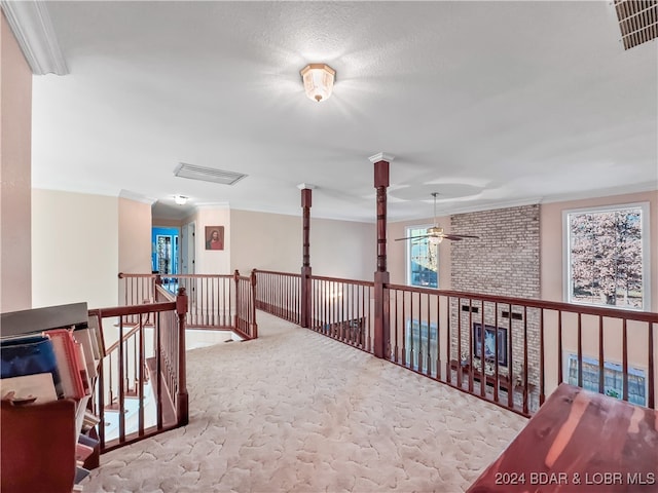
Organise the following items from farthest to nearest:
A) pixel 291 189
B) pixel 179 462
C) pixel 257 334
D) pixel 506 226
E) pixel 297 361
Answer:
pixel 506 226
pixel 291 189
pixel 257 334
pixel 297 361
pixel 179 462

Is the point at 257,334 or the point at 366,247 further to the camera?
the point at 366,247

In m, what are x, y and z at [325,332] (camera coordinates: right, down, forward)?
(-0.06, 1.36, 4.61)

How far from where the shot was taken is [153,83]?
1.98 metres

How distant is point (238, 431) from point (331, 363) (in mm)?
1458

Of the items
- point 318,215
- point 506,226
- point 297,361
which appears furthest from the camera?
point 318,215

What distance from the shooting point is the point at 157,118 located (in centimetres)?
251

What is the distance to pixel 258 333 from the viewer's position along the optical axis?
464 centimetres

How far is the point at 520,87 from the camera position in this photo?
80.3 inches

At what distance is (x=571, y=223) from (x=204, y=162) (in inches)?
268

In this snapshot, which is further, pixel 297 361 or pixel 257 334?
pixel 257 334

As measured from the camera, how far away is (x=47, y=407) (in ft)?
2.26

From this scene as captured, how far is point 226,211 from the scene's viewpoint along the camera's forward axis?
6.79 meters

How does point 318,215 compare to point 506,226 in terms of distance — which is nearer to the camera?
point 506,226

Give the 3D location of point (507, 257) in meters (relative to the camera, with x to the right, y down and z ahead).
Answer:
(4.07, 0.25, 6.65)

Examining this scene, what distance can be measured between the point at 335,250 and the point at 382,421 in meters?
7.01

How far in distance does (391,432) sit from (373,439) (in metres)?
0.15

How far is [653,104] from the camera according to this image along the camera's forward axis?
2254 millimetres

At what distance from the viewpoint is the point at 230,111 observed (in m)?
2.38

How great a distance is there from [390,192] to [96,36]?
464cm

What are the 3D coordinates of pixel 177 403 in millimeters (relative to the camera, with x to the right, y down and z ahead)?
(-1123, 1161, 2158)

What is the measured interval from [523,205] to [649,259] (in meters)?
2.19

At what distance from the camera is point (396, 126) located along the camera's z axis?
8.82 ft
